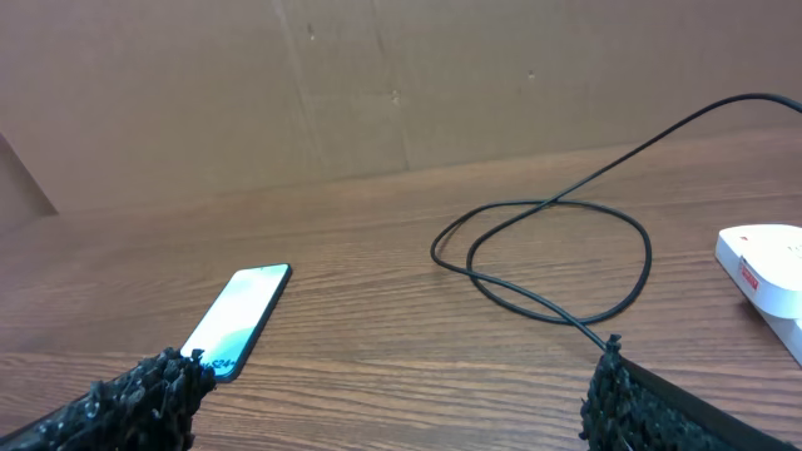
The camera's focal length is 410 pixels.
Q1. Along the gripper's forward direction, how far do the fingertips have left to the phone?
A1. 9.8 inches

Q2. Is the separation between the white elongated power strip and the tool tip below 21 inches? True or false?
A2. true

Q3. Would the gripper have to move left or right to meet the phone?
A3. left

